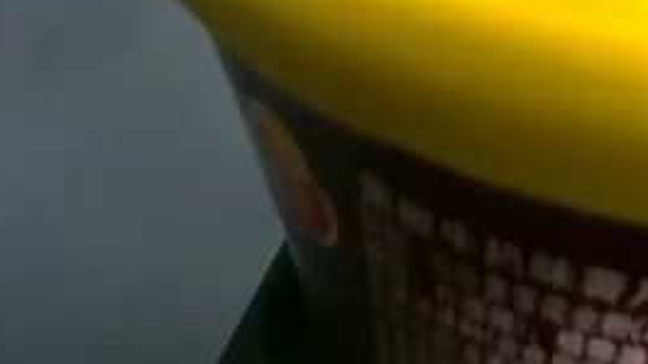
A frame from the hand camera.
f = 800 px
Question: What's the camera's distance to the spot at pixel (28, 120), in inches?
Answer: approx. 12.7 inches

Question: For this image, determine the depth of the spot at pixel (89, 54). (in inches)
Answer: approx. 13.5 inches

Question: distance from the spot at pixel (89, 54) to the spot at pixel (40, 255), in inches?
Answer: approx. 3.7 inches

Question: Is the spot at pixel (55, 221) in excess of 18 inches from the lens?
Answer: no

